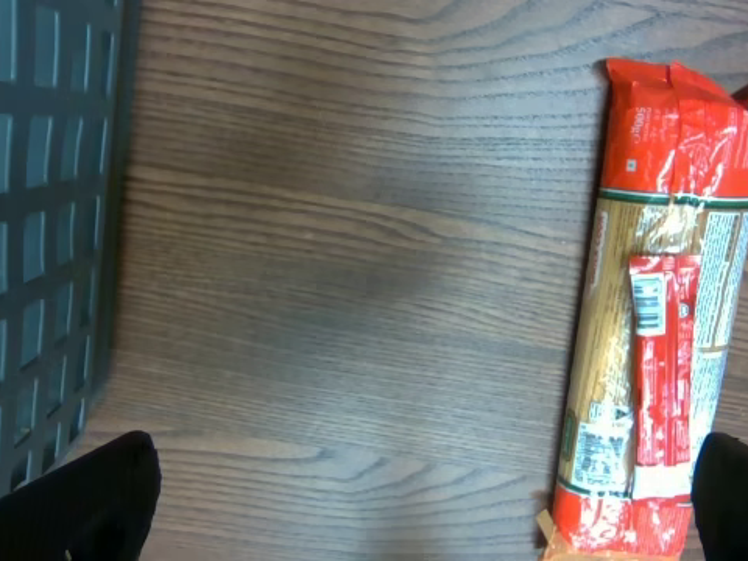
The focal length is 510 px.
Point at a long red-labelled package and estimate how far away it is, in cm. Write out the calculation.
Position in the image: (688, 134)
Opposite edges: (581, 303), (731, 322)
Size in pixels = sqrt((731 - 581)^2 + (322 - 303)^2) = 151 px
Physical size ≈ 8.0 cm
Depth = focal length * physical size / size in pixels = 510 * 8.0 / 151 = 27.0 cm
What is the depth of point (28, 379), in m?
0.214
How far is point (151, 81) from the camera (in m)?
0.269
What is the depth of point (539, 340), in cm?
31.0
